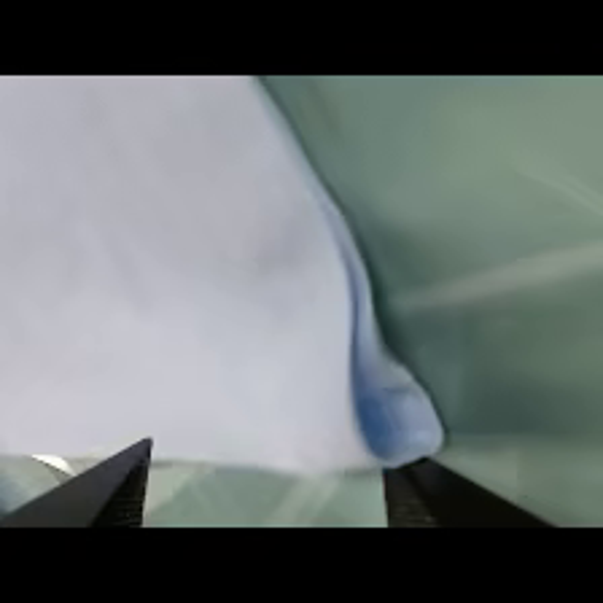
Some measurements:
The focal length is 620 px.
Q: depth of the spot at x=106, y=480
Report lengths in millimeters.
A: about 158 mm
Q: I need the actual distance from the spot at x=106, y=480 to the spot at x=372, y=127, not the on-screen one. Report lengths in millimeters.
A: about 106 mm
Q: How far does the camera sit from the spot at x=383, y=265 in millimeters?
A: about 146 mm
Q: what is distance of the spot at x=90, y=493 to the camera
Report lengths in millimeters.
A: about 149 mm
Q: Which is closest to the camera between the spot at x=367, y=281 and the spot at x=372, y=127?
A: the spot at x=372, y=127
Q: The spot at x=356, y=265 is how far from the spot at x=383, y=265 in millimeters?
A: about 7 mm
Q: What's the z-distance of the spot at x=356, y=265 from the camera in millimeters?
A: about 150 mm
Q: Find the depth of the spot at x=351, y=222. Report lengths in millimeters.
A: about 144 mm
